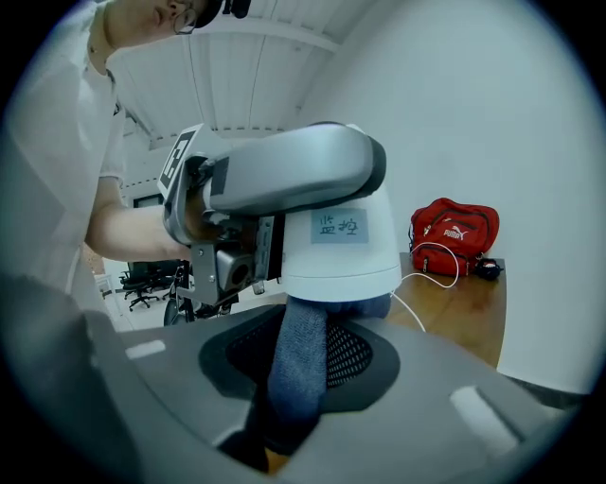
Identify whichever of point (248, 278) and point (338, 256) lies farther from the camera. point (248, 278)
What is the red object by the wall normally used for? Carrying belongings
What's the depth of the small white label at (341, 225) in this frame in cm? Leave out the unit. 8.2
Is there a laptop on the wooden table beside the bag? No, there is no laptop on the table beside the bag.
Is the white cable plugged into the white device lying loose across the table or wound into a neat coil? The white cable is lying loose across the table.
